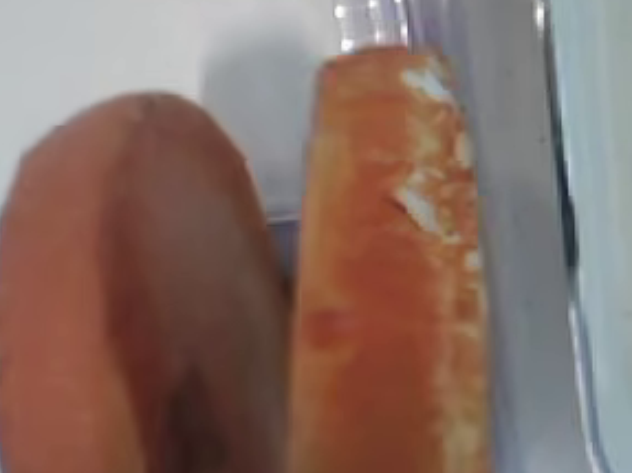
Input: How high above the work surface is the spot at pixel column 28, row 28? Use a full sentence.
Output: Measured up from the work surface, the spot at pixel column 28, row 28 is at 0.0 centimeters.
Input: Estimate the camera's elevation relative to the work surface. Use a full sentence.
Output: The lens's height over the work surface is 20.1 centimeters.
